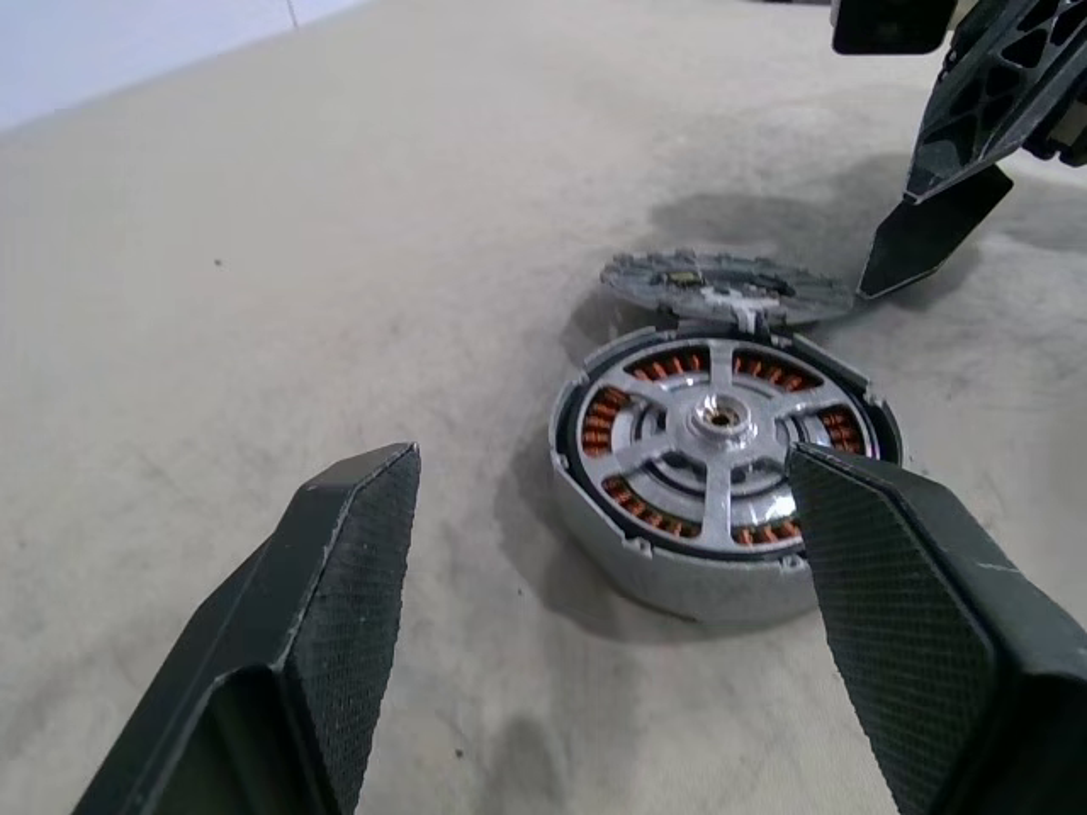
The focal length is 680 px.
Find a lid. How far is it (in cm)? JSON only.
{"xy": [741, 292], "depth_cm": 23.5}
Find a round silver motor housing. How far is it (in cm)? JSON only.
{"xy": [726, 428], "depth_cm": 17.7}
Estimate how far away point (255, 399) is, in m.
0.250
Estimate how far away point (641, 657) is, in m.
0.165
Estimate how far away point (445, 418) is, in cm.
23.5
